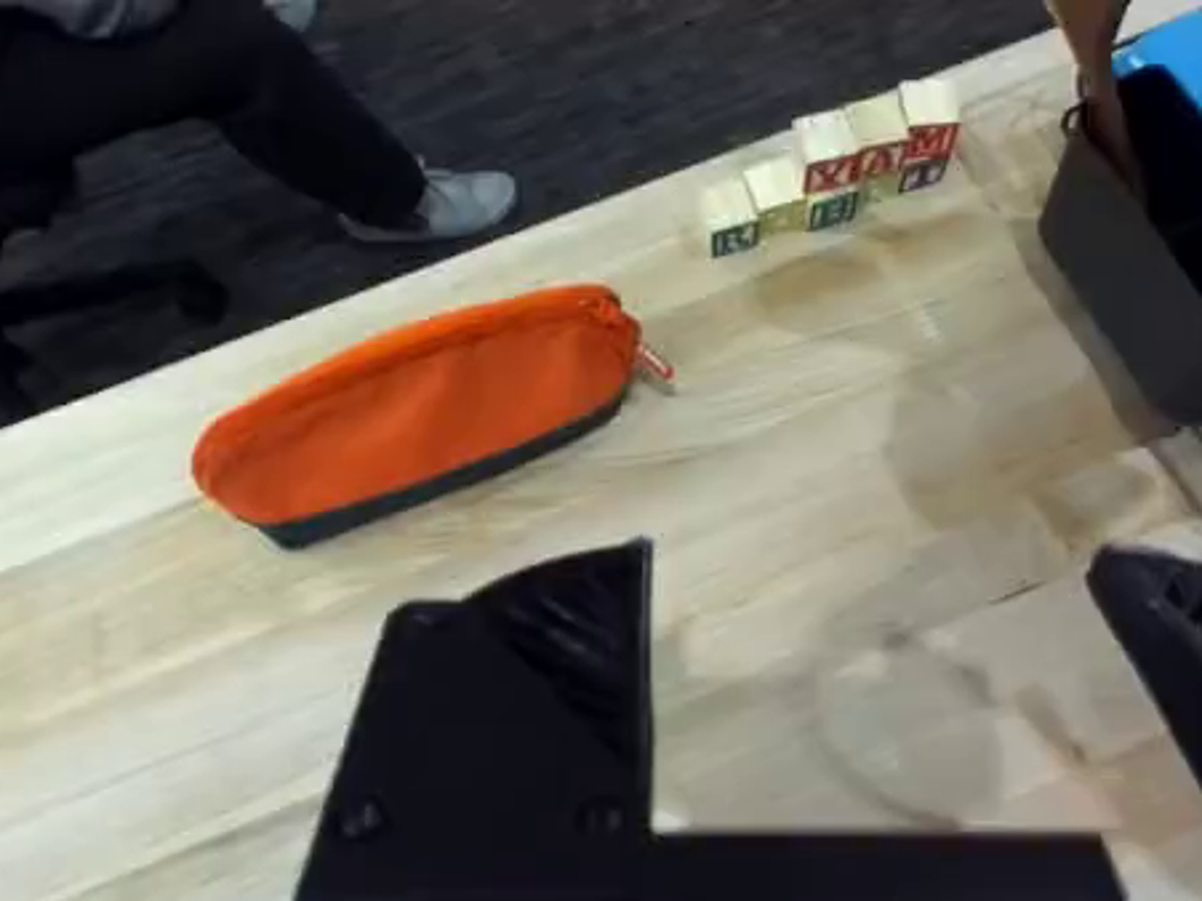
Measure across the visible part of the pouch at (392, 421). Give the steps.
Actual size ≈ 23.2 cm
Edges: (204, 492), (638, 330)
Size in pixels = √((638 − 204)² + (492 − 330)²) = 463 px
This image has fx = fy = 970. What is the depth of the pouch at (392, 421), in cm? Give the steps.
Distance from the camera = focal length × actual size ÷ size in pixels = 970 × 23.2 ÷ 463 = 48.6 cm
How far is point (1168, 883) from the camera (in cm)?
46.6
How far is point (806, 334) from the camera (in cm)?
56.6
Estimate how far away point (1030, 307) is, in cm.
56.4
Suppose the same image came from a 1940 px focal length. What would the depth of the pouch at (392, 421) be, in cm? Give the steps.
Distance from the camera = focal length × actual size ÷ size in pixels = 1940 × 23.2 ÷ 463 = 97.2 cm
